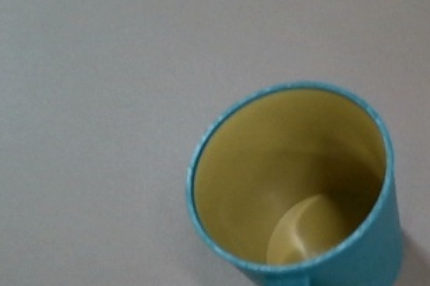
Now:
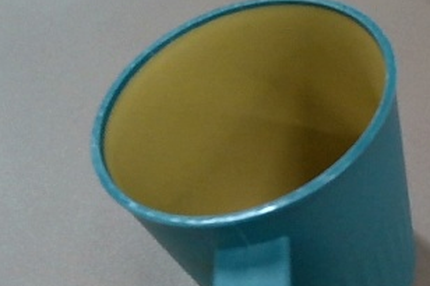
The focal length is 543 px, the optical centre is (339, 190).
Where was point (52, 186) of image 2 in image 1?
[117, 166]
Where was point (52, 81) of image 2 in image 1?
[104, 63]
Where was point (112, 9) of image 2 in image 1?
out of view
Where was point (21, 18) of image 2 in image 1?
out of view
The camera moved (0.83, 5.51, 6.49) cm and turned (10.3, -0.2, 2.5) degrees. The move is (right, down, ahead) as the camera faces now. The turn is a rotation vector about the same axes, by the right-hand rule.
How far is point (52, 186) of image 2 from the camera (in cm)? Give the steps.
Same point in image 1: (117, 166)
Lens distortion: small
With the camera's turn undone = (117, 166) rotated by (-10.3, 0.2, -2.5) degrees = (118, 274)
Parallax in y = 274 − 186 = 88 px
Pixels from centre = 274 − 190 = 84 px
Depth = (focal length × move down − pixels from centre × move ahead) / parallax = (543 × 5.51 − 84 × 6.49) / 88 = (2991.93 − 545.16) / 88 = 2446.77 / 88 = 27.8 cm
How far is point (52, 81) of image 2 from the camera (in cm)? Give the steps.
Same point in image 1: (104, 63)
Lens distortion: small
With the camera's turn undone = (104, 63) rotated by (-10.3, 0.2, -2.5) degrees = (109, 173)
Parallax in y = 173 − 81 = 92 px
Pixels from centre = 173 − 190 = -17 px
Depth = (focal length × move down − pixels from centre × move ahead) / parallax = (543 × 5.51 − (-17) × 6.49) / 92 = (2991.93 − (-110.33)) / 92 = 3102.26 / 92 = 33.7 cm
